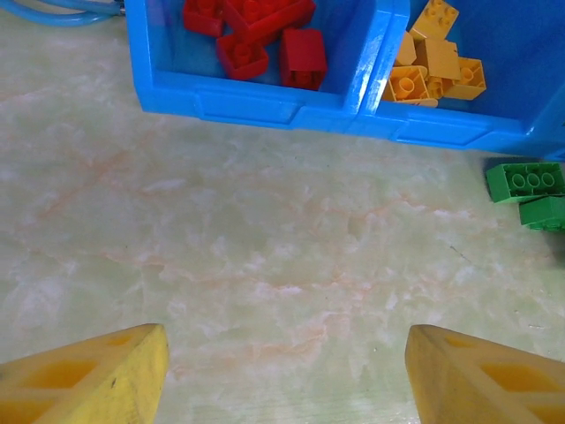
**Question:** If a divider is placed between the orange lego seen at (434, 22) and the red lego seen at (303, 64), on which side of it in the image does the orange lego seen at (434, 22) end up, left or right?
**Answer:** right

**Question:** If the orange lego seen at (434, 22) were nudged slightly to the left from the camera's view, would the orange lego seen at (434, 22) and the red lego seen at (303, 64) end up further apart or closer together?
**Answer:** closer together

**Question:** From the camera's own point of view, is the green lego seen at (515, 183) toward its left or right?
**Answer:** right

